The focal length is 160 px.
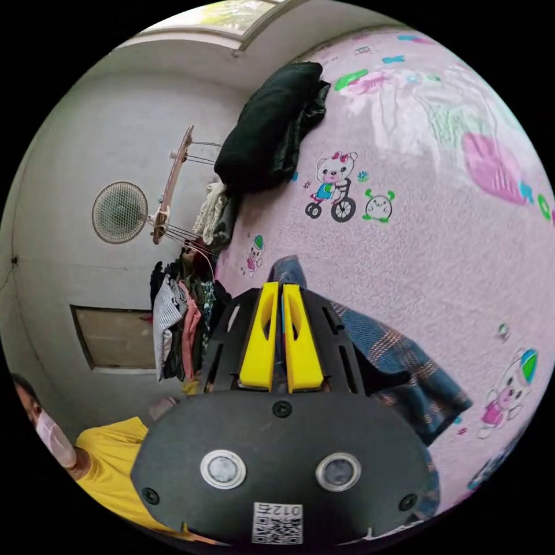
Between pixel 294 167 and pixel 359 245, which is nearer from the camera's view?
pixel 359 245

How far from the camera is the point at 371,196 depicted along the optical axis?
0.257 meters

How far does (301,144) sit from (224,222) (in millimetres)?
514

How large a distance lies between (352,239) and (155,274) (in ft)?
4.064

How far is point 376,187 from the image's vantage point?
247 mm

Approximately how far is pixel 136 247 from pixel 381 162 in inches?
69.72

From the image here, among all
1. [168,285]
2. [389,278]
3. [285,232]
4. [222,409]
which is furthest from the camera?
[168,285]

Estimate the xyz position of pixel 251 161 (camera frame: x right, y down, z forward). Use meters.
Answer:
(-0.079, -0.355, 0.396)

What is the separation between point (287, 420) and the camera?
4.0 centimetres

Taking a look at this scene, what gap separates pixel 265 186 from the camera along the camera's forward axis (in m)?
0.539

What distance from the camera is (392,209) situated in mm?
227

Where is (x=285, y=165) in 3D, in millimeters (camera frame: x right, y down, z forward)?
(20, -349, 408)

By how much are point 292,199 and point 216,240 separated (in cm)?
54.5

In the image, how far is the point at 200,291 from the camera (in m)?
0.746

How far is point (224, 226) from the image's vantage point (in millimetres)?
772

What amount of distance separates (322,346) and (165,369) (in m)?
0.858

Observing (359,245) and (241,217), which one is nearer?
(359,245)

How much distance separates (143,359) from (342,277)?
2.518 m

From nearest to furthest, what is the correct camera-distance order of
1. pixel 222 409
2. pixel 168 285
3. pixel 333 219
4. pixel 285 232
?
pixel 222 409 < pixel 333 219 < pixel 285 232 < pixel 168 285

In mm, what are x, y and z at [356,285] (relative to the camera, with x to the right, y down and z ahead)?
(145, 7, 280)

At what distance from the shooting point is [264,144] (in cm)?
38.1

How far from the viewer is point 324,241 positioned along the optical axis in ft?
1.142

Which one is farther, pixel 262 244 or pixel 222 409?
pixel 262 244
